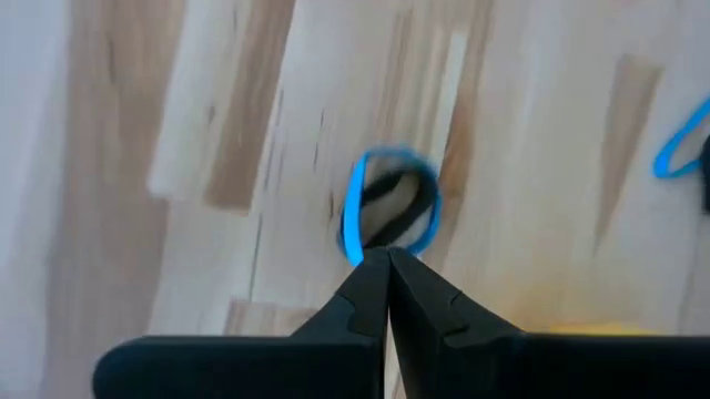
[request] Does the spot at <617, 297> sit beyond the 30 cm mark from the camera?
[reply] no
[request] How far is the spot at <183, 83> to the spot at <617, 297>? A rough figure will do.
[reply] Around 26 cm, point to point.
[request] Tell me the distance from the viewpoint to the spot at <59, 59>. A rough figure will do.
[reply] Looks like 14 cm.
